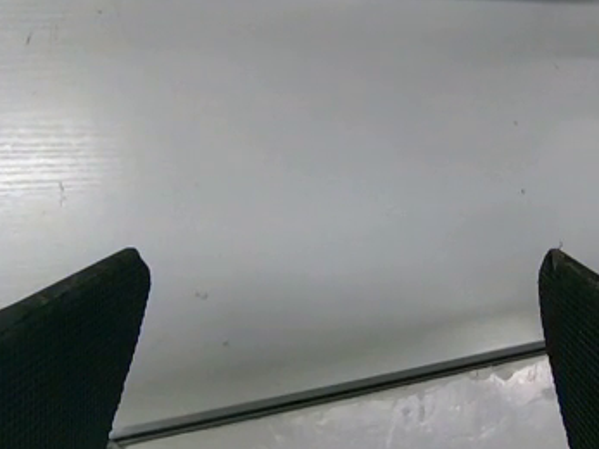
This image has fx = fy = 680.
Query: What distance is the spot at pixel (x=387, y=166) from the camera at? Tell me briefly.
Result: The spot at pixel (x=387, y=166) appears at a camera distance of 54.4 centimeters.
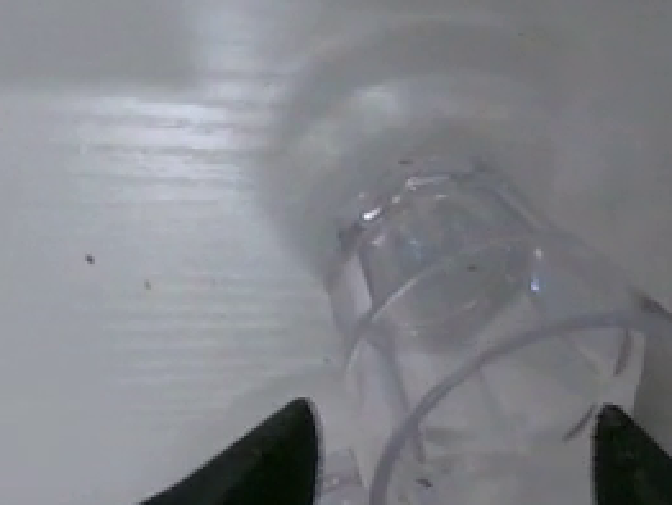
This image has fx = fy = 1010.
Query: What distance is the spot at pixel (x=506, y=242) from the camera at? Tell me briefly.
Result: The spot at pixel (x=506, y=242) appears at a camera distance of 19.3 centimeters.
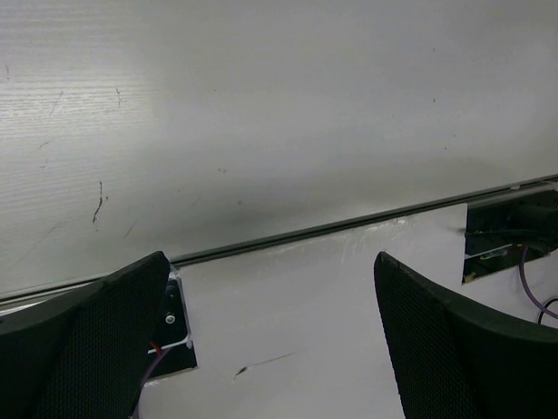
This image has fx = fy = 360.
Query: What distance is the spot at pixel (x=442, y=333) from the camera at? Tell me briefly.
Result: The spot at pixel (x=442, y=333) appears at a camera distance of 8.2 centimeters.
